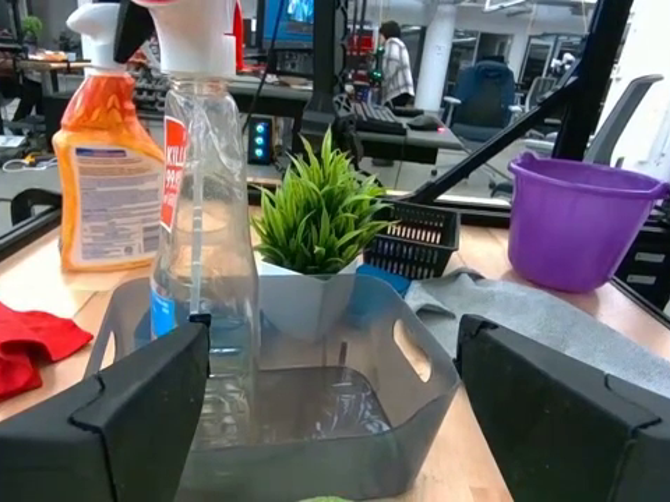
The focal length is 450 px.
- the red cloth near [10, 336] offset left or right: left by 21.4 centimeters
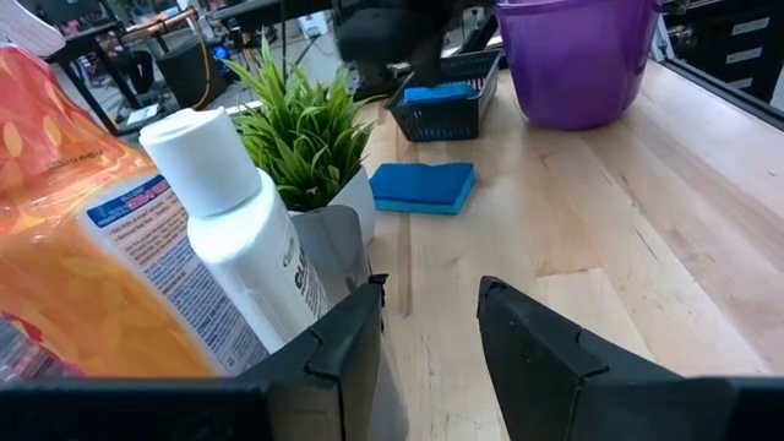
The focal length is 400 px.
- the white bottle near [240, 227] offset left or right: left by 5.8 centimeters
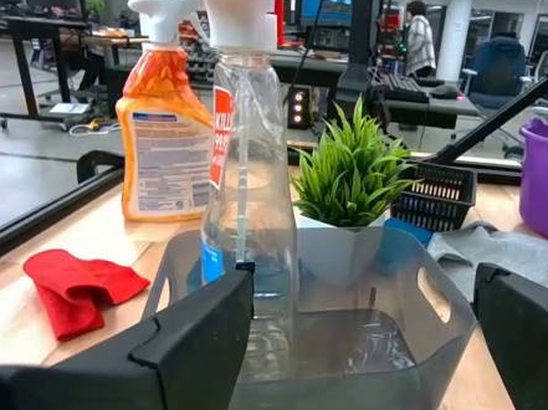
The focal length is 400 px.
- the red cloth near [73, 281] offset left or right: left by 21.6 centimeters
